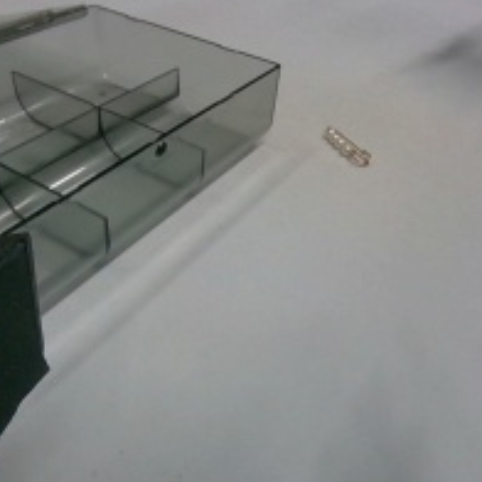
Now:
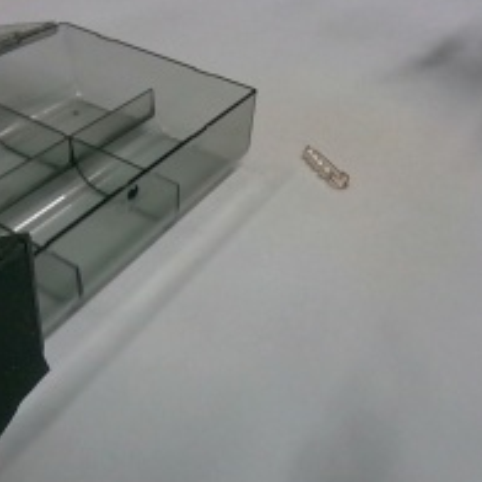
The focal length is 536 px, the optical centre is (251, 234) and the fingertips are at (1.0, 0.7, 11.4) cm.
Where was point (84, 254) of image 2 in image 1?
[112, 210]
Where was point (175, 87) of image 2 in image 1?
[200, 66]
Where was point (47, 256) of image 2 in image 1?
[75, 207]
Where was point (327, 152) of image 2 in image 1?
[348, 133]
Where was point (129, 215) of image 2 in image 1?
[154, 182]
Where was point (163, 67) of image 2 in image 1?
[189, 46]
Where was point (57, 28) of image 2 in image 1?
[87, 10]
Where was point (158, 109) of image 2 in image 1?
[183, 88]
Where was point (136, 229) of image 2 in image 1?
[161, 195]
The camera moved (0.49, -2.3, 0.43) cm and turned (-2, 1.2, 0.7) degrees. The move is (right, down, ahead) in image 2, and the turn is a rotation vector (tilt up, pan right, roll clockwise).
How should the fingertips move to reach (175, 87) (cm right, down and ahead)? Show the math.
In image 1: (200, 66)
Lens distortion: small
Without the rotation = (200, 66) rotated by (2, -1.2, -0.7) degrees = (186, 46)
Shift in y = 46 - 87 = -41 px
Pixels from centre = 46 - 234 = -188 px
Depth = (focal length · move down - pixels from centre · move ahead) / shift = (536 · (-2.3) - (-188) · 0.43) / (-41) = (-1232.8 - (-80.84)) / (-41) = -1151.96 / (-41) = 28.1 cm
Right of the camera = (x - centre x) · depth / focal length = (175 - 251) · 28.1 / 536 = -4.0 cm
Down from the camera = (y - centre y) · depth / focal length = (87 - 234) · 28.1 / 536 = -7.7 cm
From the fingertips = (right, down, depth) - fingertips = (-4.0, -7.7, 28.1) - (1.0, 0.7, 11.4) = (-5.0, -8.4, 16.7) cm
Between the fingers? no
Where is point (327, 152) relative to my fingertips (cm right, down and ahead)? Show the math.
In image 1: (348, 133)
Lens distortion: small
Without the rotation = (348, 133) rotated by (2, -1.2, -0.7) degrees = (336, 113)
Shift in y = 113 - 152 = -39 px
Pixels from centre = 113 - 234 = -121 px
Depth = (focal length · move down - pixels from centre · move ahead) / shift = (536 · (-2.3) - (-121) · 0.43) / (-39) = (-1232.8 - (-52.03)) / (-39) = -1180.77 / (-39) = 30.3 cm
Right of the camera = (x - centre x) · depth / focal length = (327 - 251) · 30.3 / 536 = 4.3 cm
Down from the camera = (y - centre y) · depth / focal length = (152 - 234) · 30.3 / 536 = -4.6 cm
From the fingertips = (right, down, depth) - fingertips = (4.3, -4.6, 30.3) - (1.0, 0.7, 11.4) = (3.3, -5.3, 18.9) cm
Between the fingers? no
